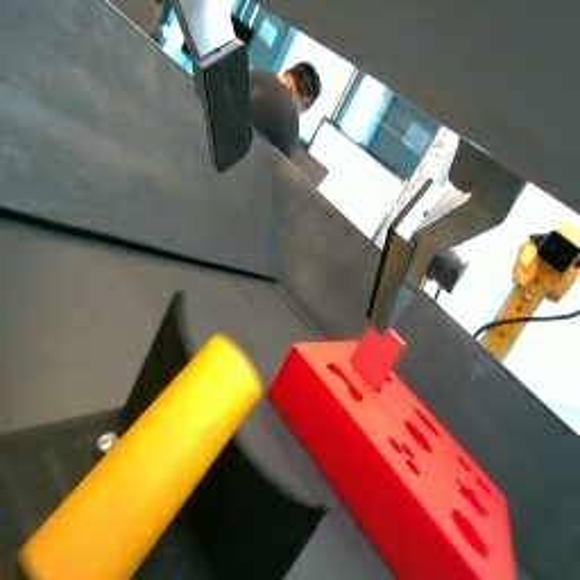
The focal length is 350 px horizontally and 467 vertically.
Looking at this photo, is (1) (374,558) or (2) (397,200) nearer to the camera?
(1) (374,558)

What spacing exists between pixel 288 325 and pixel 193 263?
161 millimetres

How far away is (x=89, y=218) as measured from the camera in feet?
1.11

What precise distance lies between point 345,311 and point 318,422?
0.959ft

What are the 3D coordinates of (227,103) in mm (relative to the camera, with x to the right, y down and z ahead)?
(-23, -59, 147)

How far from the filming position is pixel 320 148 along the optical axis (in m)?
2.48

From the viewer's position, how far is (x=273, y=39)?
3883 millimetres

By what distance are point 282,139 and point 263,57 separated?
2577 mm

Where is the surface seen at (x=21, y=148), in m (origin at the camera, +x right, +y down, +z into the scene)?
(-0.219, -0.089, 0.293)

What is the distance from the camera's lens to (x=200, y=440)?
0.15m

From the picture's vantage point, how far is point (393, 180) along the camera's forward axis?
89.40 inches

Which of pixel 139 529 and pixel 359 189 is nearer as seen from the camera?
pixel 139 529

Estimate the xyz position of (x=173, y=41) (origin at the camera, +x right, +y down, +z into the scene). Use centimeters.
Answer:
(-114.4, -193.3, 364.1)

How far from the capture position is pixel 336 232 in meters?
0.64

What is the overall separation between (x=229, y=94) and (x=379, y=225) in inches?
87.09

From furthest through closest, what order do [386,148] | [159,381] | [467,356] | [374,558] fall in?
[386,148] > [467,356] > [374,558] > [159,381]

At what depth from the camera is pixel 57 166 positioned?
318mm

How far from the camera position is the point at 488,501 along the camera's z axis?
0.39 metres

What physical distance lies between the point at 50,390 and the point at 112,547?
0.11 metres

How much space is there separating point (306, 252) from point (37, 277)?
0.45 m

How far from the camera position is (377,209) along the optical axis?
2.27 metres

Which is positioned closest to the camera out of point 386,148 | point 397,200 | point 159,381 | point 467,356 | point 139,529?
point 139,529

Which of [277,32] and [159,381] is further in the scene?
[277,32]
